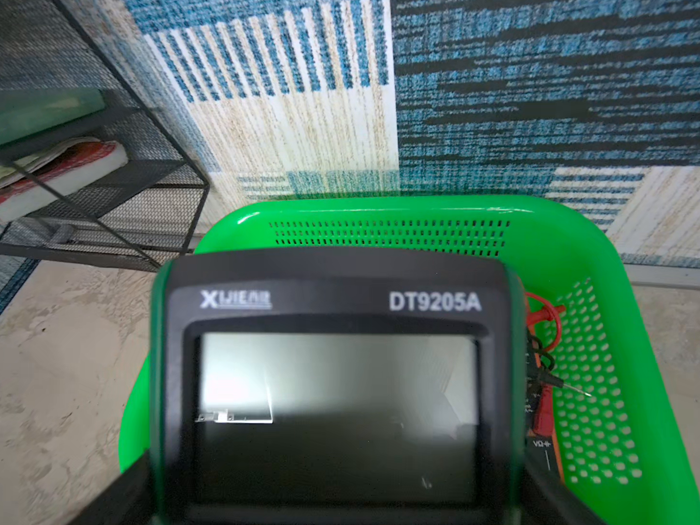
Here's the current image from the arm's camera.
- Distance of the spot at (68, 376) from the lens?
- The depth is 39.9 centimeters.
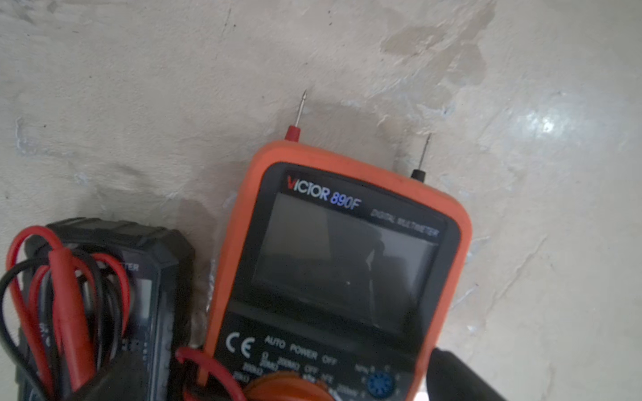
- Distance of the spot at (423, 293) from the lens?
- The depth is 10.6 centimeters.
